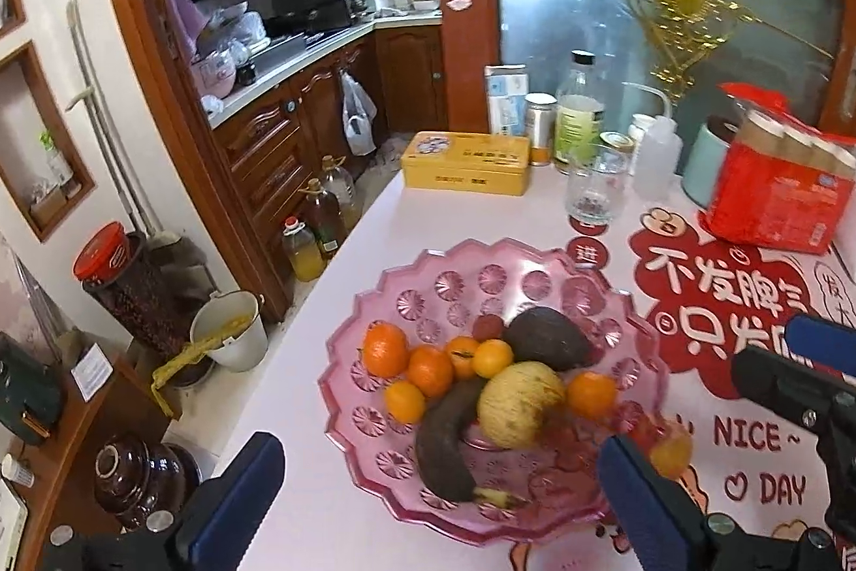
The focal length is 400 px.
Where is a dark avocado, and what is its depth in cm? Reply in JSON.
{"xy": [547, 338], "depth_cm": 31.9}
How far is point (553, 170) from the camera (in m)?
0.588
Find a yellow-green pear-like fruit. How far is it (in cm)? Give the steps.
Pixel: (521, 404)
Edges: (490, 442), (544, 364)
Span in pixels = sqrt((544 - 490)^2 + (442 - 364)^2) = 95 px
Actual span: about 7.2 cm
Depth = focal length * actual span / span in pixels = 400 * 7.2 / 95 = 30.3 cm
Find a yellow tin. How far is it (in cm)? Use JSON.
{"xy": [467, 162], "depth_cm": 52.9}
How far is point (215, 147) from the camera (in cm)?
91.5
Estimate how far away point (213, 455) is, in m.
1.093
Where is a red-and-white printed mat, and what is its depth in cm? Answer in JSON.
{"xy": [700, 302], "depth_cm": 40.5}
